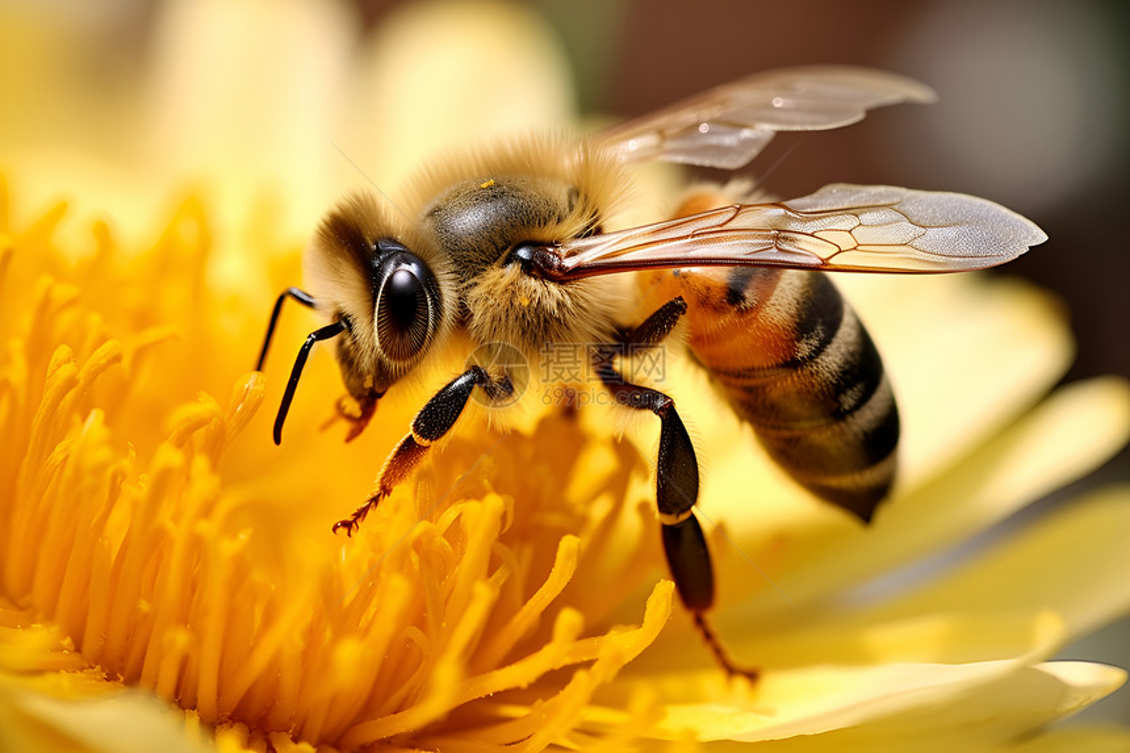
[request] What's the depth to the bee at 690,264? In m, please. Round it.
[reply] 0.03
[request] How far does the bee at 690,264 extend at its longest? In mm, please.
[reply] 13
